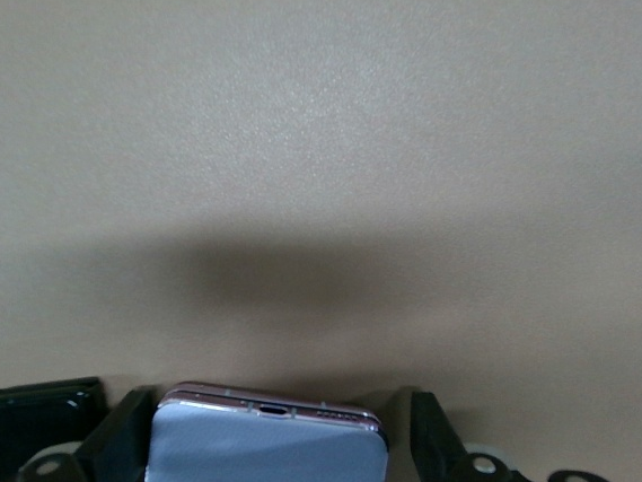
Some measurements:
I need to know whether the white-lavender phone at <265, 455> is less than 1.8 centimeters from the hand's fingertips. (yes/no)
no
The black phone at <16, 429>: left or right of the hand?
left
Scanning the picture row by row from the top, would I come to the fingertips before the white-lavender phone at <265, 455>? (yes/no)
yes
